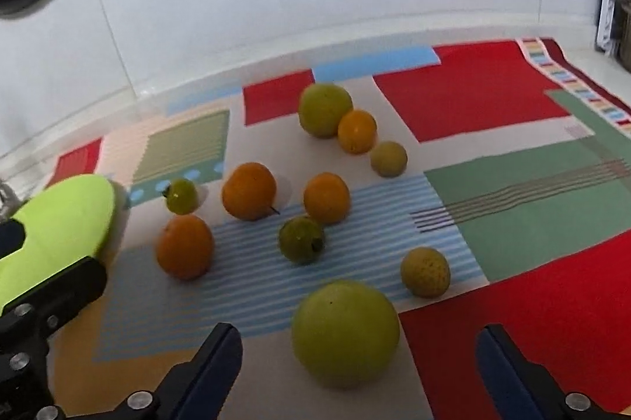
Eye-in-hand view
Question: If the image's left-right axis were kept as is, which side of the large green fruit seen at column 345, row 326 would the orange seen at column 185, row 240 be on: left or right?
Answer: left

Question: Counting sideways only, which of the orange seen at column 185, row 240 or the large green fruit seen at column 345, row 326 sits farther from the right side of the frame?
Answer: the orange

